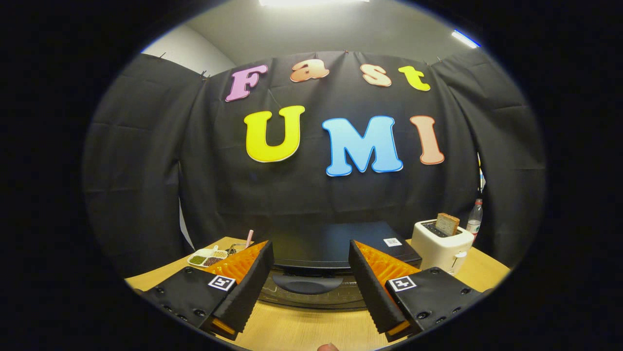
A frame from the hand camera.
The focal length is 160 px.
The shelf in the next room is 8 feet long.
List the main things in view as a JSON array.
["gripper jaws", "colourful letters", "black curtain", "toaster", "bread", "bottle", "table", "monitor"]

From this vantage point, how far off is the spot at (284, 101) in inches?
29.2 inches

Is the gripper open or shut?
The gripper is open, with its two jaws apart.

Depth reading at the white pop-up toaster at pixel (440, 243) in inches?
9.9 inches

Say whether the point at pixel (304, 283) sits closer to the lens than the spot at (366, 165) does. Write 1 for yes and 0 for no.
1

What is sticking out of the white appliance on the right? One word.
Bread

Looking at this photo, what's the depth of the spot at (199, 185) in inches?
30.0 inches

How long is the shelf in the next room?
8 feet long

